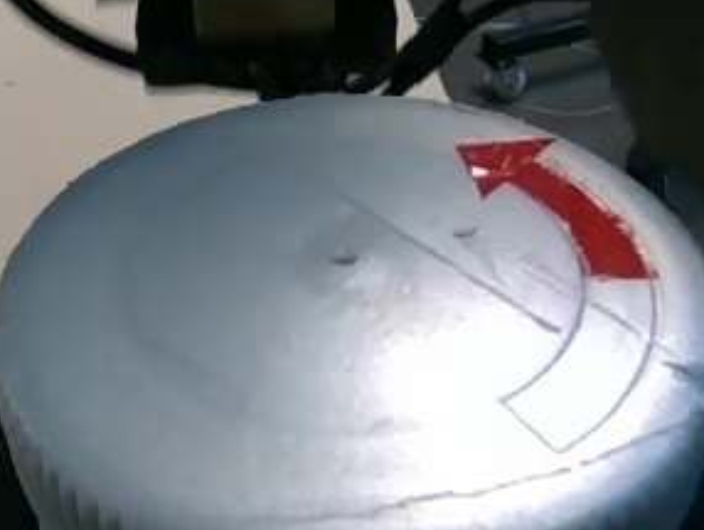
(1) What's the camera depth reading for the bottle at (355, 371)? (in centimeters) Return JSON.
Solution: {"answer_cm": 8.3}
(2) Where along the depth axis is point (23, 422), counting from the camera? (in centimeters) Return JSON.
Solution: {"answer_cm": 8.0}
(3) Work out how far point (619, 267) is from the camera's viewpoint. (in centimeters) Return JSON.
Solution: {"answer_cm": 9.3}
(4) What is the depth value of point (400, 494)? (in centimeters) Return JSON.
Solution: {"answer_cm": 7.5}
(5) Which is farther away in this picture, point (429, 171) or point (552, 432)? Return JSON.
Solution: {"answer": "point (429, 171)"}
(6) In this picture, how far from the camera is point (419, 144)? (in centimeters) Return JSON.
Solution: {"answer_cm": 10.7}
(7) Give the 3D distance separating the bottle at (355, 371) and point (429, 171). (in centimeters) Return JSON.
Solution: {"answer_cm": 2.9}
